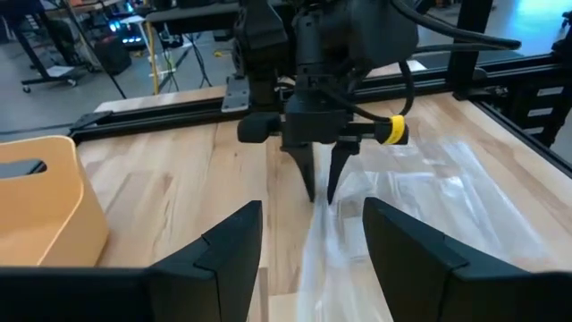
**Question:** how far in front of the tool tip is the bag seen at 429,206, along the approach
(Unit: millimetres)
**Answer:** about 197 mm

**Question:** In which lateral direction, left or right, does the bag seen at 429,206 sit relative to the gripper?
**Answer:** right

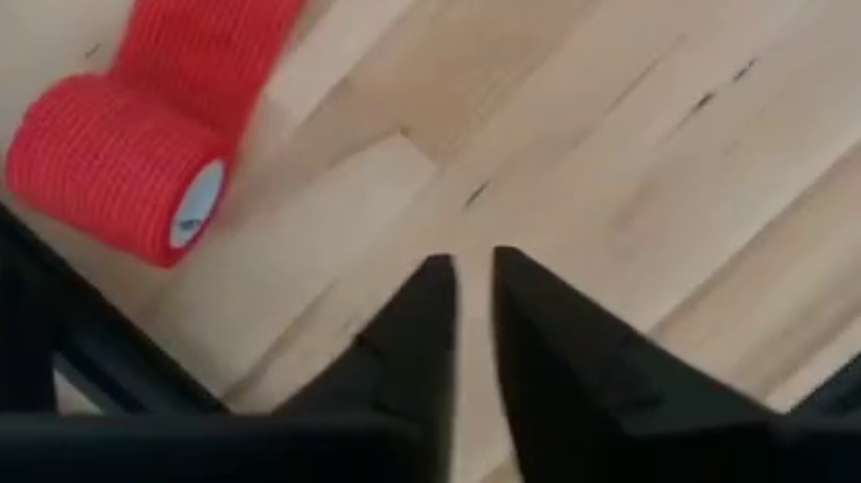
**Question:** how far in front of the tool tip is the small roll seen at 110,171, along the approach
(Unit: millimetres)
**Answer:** about 78 mm

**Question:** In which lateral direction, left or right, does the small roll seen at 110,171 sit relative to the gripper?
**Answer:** left

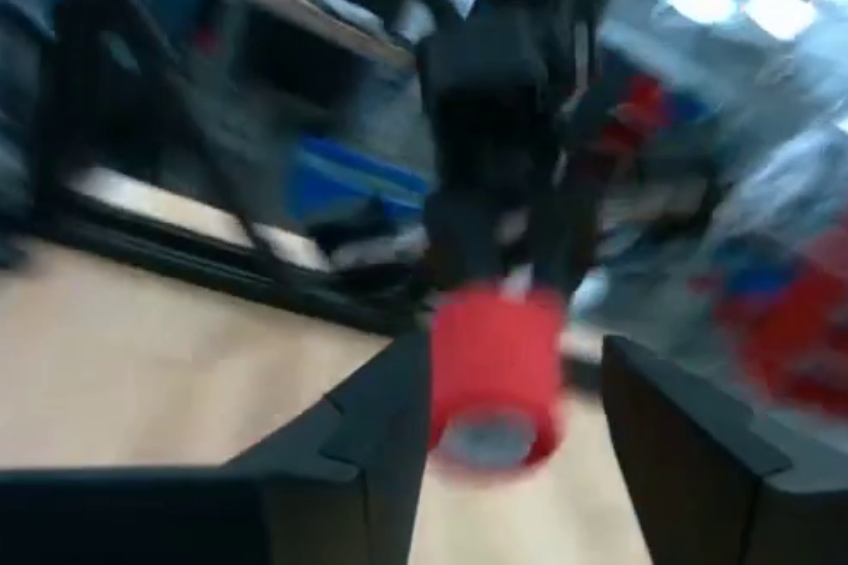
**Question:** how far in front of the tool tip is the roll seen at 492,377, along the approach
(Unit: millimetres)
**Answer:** about 51 mm

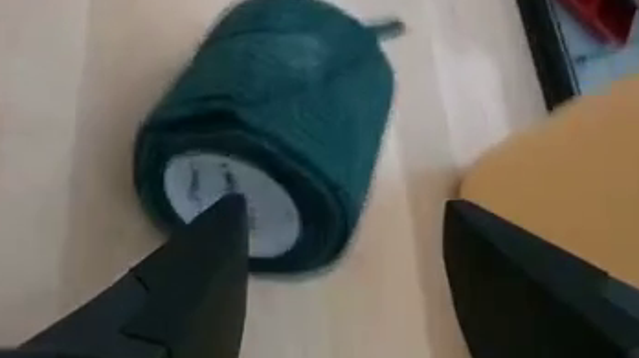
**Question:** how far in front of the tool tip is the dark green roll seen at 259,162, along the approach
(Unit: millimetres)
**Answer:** about 12 mm

